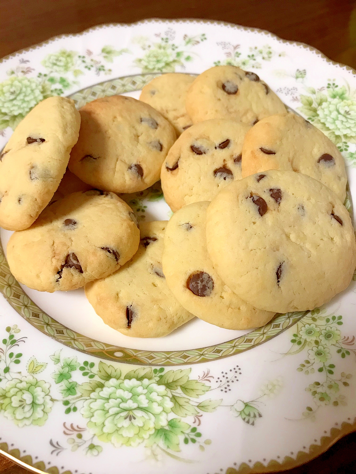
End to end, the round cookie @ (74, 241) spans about 63 millimeters.
